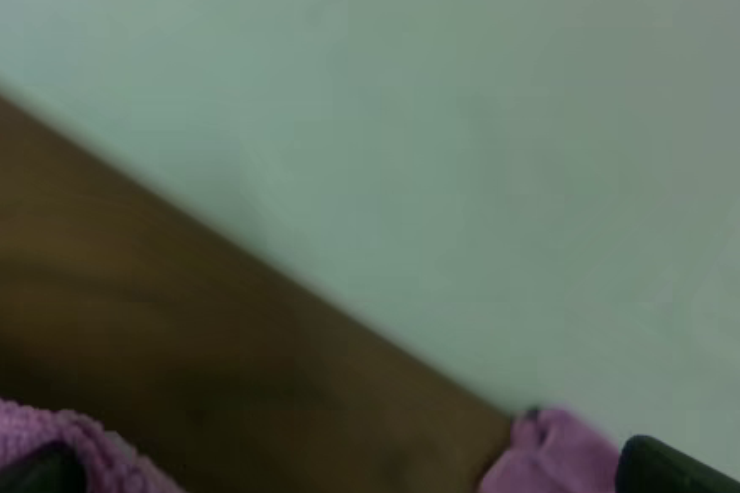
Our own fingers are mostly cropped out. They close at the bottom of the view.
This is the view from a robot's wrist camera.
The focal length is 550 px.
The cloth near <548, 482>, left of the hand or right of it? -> Right
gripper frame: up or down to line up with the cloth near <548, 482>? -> Down
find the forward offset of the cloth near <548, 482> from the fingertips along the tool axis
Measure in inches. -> 8.9 inches
